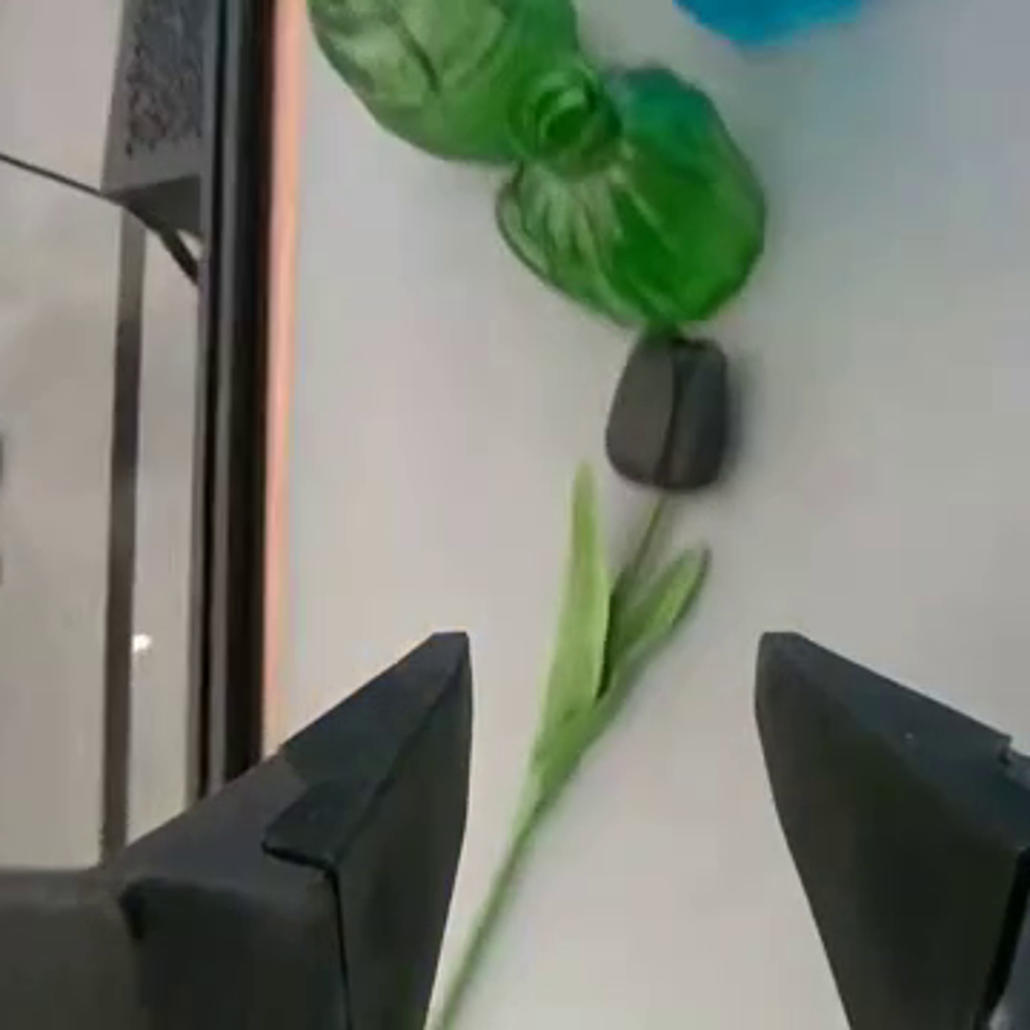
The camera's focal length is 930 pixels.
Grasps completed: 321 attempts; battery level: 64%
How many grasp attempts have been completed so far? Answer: 321 attempts
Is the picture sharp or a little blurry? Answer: A little blurry and soft
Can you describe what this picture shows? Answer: Two dark gripper jaws reach over a pale surface where a tulip-like flower with a dark bud and green leaves lies near a shiny, crinkled green object, with a bit of something blue at the top edge.
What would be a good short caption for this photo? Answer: A robot gripper poised over a dark tulip on a pale surface.
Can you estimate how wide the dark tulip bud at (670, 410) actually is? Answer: roughly 3.4 cm
